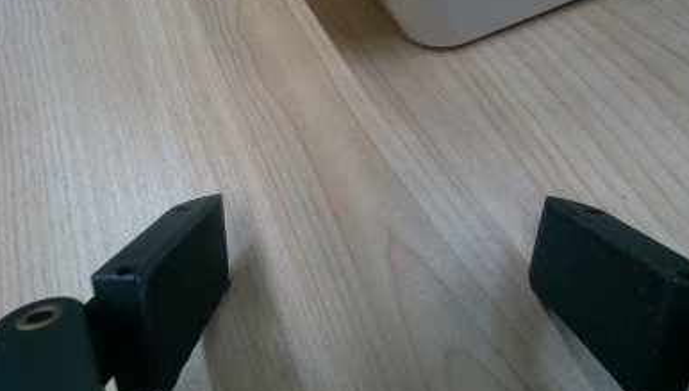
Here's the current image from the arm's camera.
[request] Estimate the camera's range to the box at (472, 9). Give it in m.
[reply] 0.125 m
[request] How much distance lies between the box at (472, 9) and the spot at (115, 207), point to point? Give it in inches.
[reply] 4.9 in
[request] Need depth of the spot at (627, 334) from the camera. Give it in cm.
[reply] 6.5 cm
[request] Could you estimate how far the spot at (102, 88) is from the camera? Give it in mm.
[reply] 132 mm
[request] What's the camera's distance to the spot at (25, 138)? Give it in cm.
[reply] 12.1 cm
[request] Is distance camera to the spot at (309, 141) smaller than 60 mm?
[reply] no
